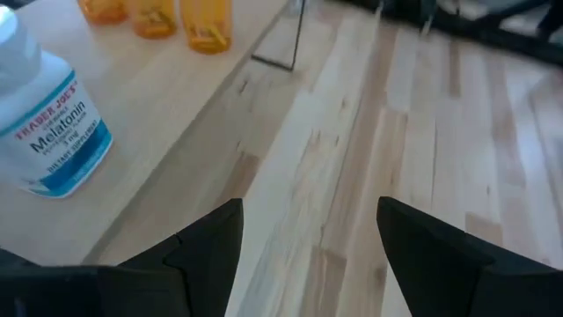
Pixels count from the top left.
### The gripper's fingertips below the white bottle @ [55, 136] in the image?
yes

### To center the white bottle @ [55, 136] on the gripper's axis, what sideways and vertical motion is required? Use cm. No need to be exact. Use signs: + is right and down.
(-12, -2)

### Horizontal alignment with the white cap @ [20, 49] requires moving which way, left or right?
left

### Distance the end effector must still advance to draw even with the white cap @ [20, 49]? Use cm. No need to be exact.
2

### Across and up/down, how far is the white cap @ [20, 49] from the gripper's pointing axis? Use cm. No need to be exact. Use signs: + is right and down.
(-11, -6)

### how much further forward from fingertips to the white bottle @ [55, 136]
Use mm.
34

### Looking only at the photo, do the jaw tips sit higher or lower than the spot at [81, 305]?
higher

